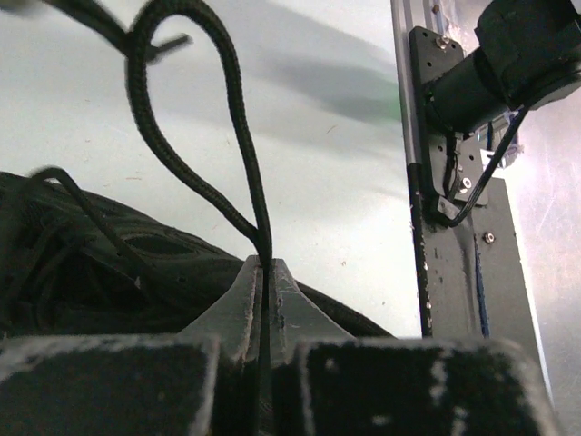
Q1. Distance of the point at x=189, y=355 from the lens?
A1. about 3.3 centimetres

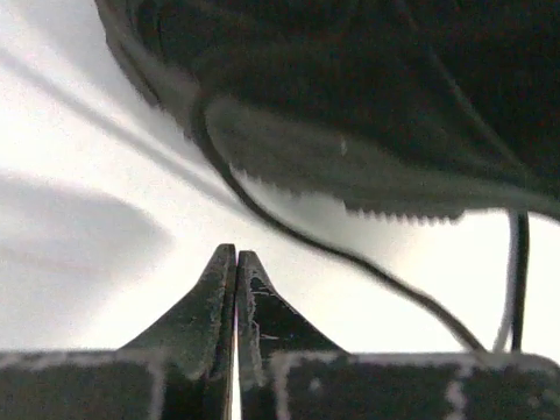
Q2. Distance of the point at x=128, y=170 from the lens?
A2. about 16.8 centimetres

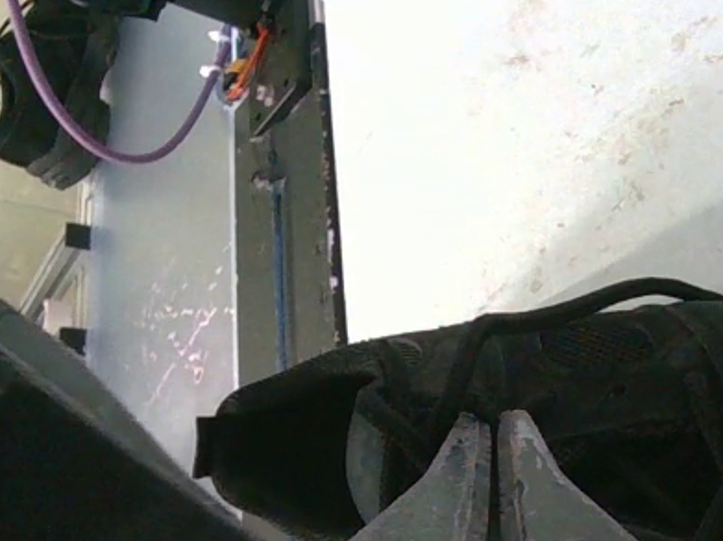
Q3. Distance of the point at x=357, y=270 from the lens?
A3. about 42.7 centimetres

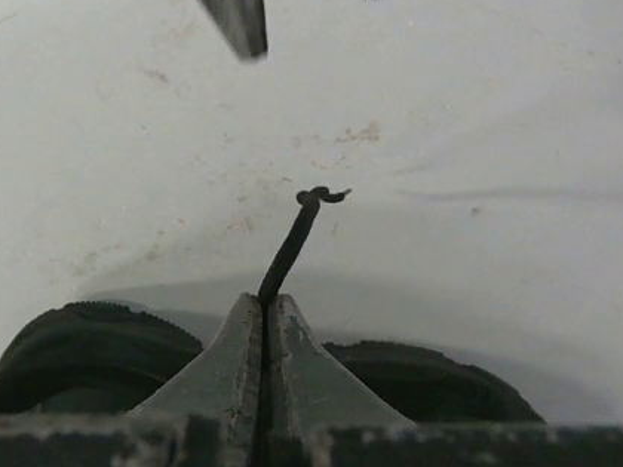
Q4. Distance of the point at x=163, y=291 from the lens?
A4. about 35.1 centimetres

